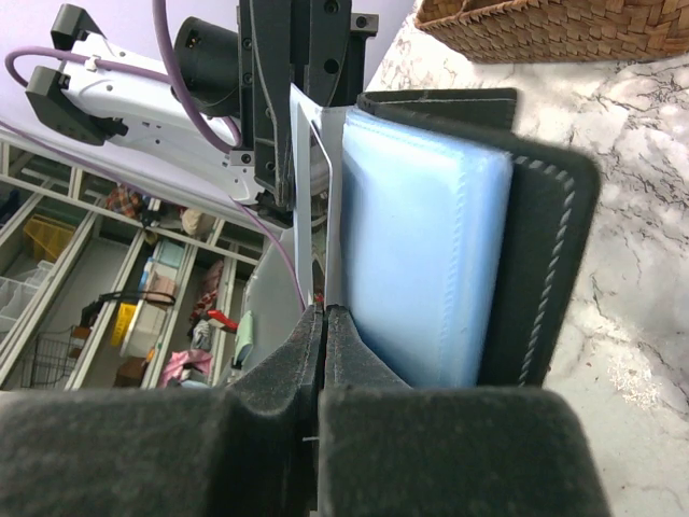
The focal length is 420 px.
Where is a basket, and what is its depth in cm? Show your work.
Location: (48, 236)
Opposite edges: (36, 261), (52, 219)
Apparent size = √((52 - 36)² + (261 - 219)²) = 45 px
Actual size ≈ 26.1 cm
Distance from the camera = focal length × actual size / apparent size = 420 × 26.1 / 45 = 243.6 cm
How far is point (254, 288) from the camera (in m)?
1.11
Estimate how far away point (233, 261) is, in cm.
304.5
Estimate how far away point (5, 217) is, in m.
2.43
